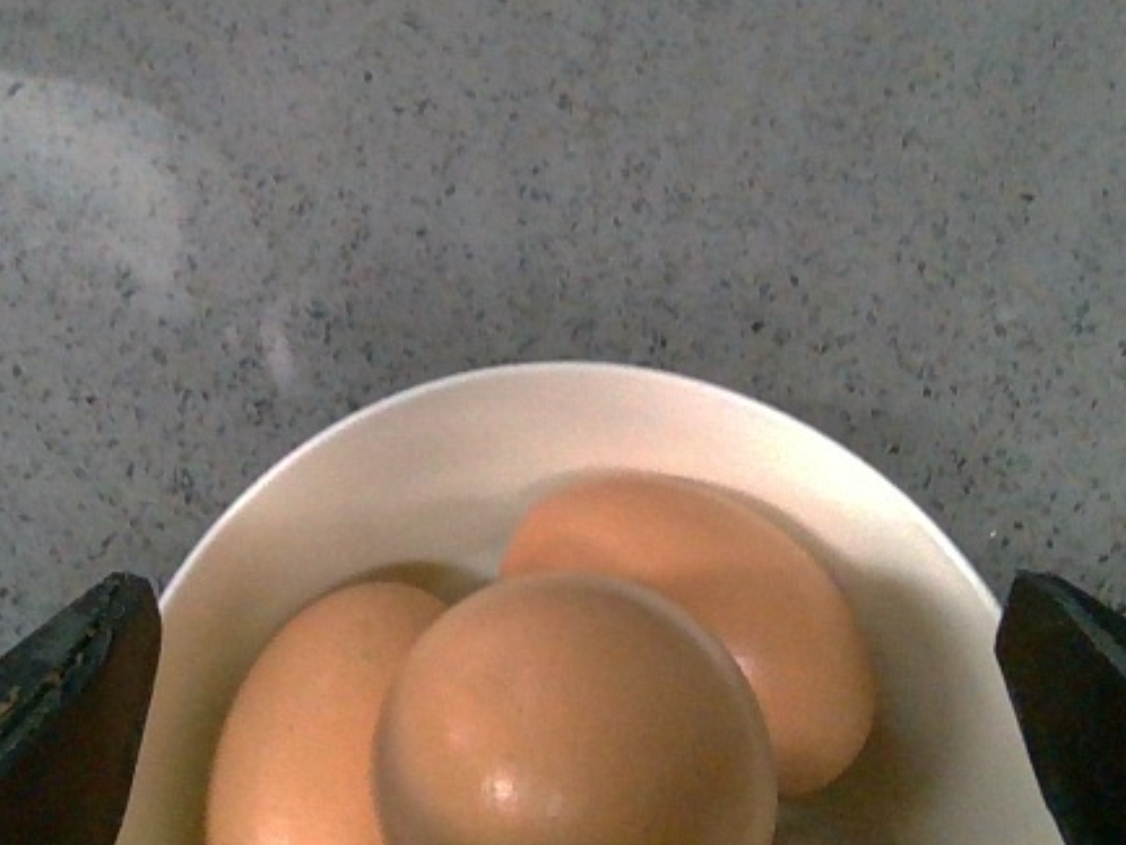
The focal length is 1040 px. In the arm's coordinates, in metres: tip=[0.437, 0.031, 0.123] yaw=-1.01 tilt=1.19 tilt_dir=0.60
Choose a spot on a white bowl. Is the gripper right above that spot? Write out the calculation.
White bowl: at (466, 474)
Where the gripper would land: (559, 604)
Gap right in the image ≈ -0.013 m
Gap up in the image ≈ 0.040 m
Image right, in the arm's axes = (cos(yaw), sin(yaw)) = (cos(-1.01), sin(-1.01)) = (0.532, -0.847)
Image up, in the arm's axes = (-sin(yaw), cos(yaw)) = (0.847, 0.532)
Move = gap right * image right + gap up * image up = -0.013 * (0.532, -0.847) + 0.040 * (0.847, 0.532) = (0.027, 0.032) m
Goal = tip + move = (0.437, 0.031) + (0.027, 0.032) = (0.464, 0.063) m
Distance to move = sqrt(0.027^2 + 0.032^2) = 0.042 m
Lined up (within 0.02 m)? 0.042 >= 0.02, so no
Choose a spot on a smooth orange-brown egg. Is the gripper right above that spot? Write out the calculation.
Smooth orange-brown egg: at (576, 776)
Where the gripper would land: (559, 604)
Gap right in the image ≈ 0.002 m
Gap up in the image ≈ -0.016 m
Image right, in the arm's axes = (cos(yaw), sin(yaw)) = (cos(-1.01), sin(-1.01)) = (0.532, -0.847)
Image up, in the arm's axes = (-sin(yaw), cos(yaw)) = (0.847, 0.532)
Move = gap right * image right + gap up * image up = 0.002 * (0.532, -0.847) + (-0.016) * (0.847, 0.532) = (-0.012, -0.010) m
Goal = tip + move = (0.437, 0.031) + (-0.012, -0.010) = (0.425, 0.021) m
Distance to move = sqrt((-0.012)^2 + (-0.010)^2) = 0.016 m
Lined up (within 0.02 m)? 0.016 < 0.02, so yes
